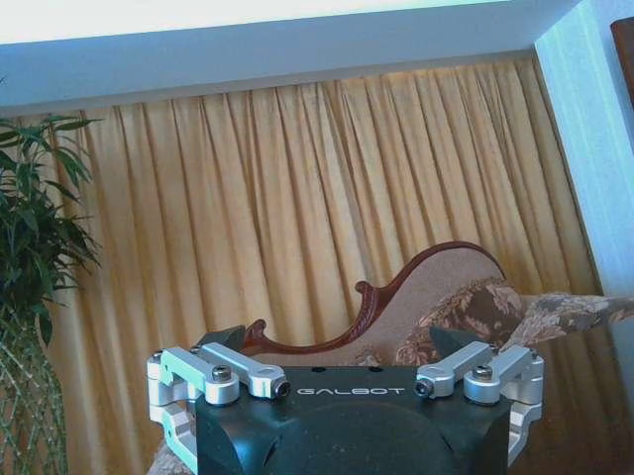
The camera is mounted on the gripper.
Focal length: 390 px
how far away is the spot at (554, 330) from the camera in this shot
Report lengths in metres. Just the number.
1.47
I'd like to know which is nearer the camera: the spot at (24, 161) or the spot at (411, 82).
spot at (24, 161)
Work out how far the spot at (147, 155) is from the camera's viewpoint. Report lengths in metres. Just the number.
2.40
